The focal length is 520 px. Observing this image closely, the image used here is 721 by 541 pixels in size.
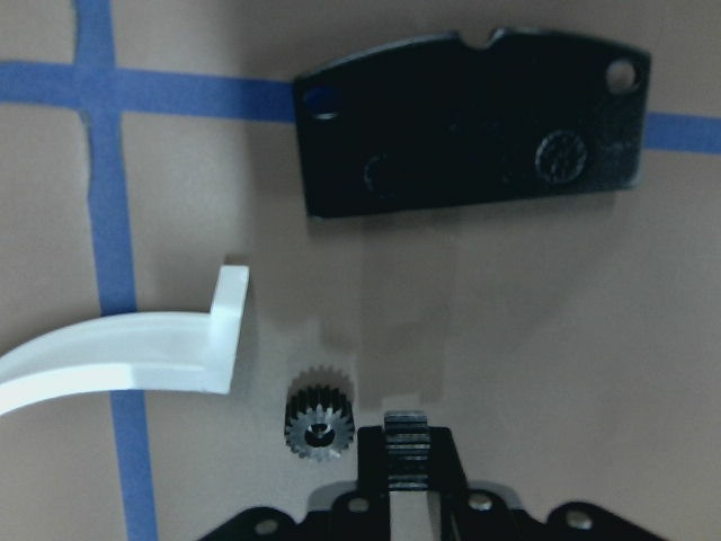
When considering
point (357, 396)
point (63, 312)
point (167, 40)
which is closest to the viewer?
point (167, 40)

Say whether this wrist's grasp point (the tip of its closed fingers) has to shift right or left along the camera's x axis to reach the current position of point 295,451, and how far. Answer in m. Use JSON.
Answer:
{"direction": "left", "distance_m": 0.033}

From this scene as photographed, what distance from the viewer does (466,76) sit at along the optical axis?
124mm

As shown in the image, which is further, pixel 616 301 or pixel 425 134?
pixel 616 301

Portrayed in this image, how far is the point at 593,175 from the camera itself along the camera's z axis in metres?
0.137

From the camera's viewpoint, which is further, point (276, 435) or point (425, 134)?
point (276, 435)

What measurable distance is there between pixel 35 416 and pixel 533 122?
165 millimetres

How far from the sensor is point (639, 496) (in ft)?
0.649

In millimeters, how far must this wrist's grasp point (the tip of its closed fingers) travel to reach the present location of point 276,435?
42

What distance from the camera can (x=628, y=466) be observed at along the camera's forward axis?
19.1 centimetres

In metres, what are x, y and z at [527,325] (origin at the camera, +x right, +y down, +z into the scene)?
(0.052, 0.016, 0.164)

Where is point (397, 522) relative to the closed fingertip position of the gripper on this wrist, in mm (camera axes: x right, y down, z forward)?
(0, 32, 28)

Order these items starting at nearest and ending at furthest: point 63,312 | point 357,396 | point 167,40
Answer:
point 167,40, point 63,312, point 357,396

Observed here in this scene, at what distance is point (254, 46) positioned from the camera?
0.414 ft

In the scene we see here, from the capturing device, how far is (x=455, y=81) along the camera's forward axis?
0.408 feet

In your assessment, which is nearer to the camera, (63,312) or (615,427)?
(63,312)

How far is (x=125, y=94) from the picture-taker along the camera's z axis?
12.7 cm

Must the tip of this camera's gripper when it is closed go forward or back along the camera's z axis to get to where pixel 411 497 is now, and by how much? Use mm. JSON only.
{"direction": "forward", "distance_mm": 24}

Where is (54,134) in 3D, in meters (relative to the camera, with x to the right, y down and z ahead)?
(-0.076, -0.034, 0.128)

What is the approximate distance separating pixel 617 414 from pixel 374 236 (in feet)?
0.359

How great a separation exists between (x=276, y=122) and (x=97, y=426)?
108 millimetres

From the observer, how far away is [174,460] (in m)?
0.168

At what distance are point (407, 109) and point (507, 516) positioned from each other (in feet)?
0.307

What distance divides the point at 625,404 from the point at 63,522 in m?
0.194

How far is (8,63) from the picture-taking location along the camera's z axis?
0.399ft

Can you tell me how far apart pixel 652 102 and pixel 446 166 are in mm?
62

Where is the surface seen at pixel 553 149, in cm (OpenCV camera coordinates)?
(4.8, -3.1, 13.3)
